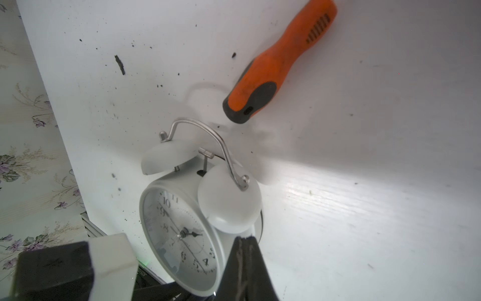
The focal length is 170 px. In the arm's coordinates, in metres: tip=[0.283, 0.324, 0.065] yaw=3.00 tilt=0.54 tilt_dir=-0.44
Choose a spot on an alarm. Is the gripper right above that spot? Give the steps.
Alarm: pixel (201, 205)
Spot straight below the gripper: (277, 193)
Gap right in the picture ≈ -0.037 m
Gap up in the picture ≈ 0.007 m, ignoring height (the point only appears below the landing spot because of the viewpoint)
Picture right, in the arm's axes = (cos(yaw), sin(yaw)) = (cos(3.00), sin(3.00)) = (-0.990, 0.141)
Picture up, in the arm's axes = (-sin(yaw), cos(yaw)) = (-0.141, -0.990)
Move = gap right × picture right + gap up × picture up = -0.037 × (-0.990, 0.141) + 0.007 × (-0.141, -0.990) = (0.036, -0.012) m
New position = tip + move = (0.283, 0.324) + (0.036, -0.012) = (0.319, 0.312) m
Length of the move = √(0.036² + (-0.012)²) = 0.038 m
Lined up (within 0.02 m)? 0.038 ≥ 0.02, so no
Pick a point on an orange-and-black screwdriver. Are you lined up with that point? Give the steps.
Orange-and-black screwdriver: pixel (264, 74)
Spot straight below the gripper: (277, 193)
Gap right in the picture ≈ -0.006 m
Gap up in the picture ≈ 0.086 m
Picture right, in the arm's axes = (cos(yaw), sin(yaw)) = (cos(3.00), sin(3.00)) = (-0.990, 0.141)
Picture up, in the arm's axes = (-sin(yaw), cos(yaw)) = (-0.141, -0.990)
Move = gap right × picture right + gap up × picture up = -0.006 × (-0.990, 0.141) + 0.086 × (-0.141, -0.990) = (-0.006, -0.086) m
New position = tip + move = (0.283, 0.324) + (-0.006, -0.086) = (0.277, 0.238) m
Length of the move = √((-0.006)² + (-0.086)²) = 0.086 m
Lined up (within 0.02 m)? 0.086 ≥ 0.02, so no
